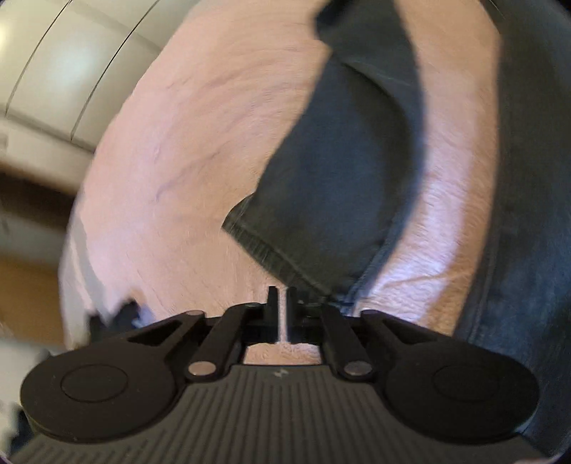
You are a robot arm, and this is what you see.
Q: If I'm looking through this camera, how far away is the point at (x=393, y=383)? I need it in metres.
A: The depth is 0.052 m.
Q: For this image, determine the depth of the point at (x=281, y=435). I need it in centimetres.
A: Maybe 4.1 cm.
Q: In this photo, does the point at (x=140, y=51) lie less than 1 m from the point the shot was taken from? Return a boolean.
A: False
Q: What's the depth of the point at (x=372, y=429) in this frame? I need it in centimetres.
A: Around 4.0 cm.
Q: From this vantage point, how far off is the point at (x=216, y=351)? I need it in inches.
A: Approximately 2.7 in.
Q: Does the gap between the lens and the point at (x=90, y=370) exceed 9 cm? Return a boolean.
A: False
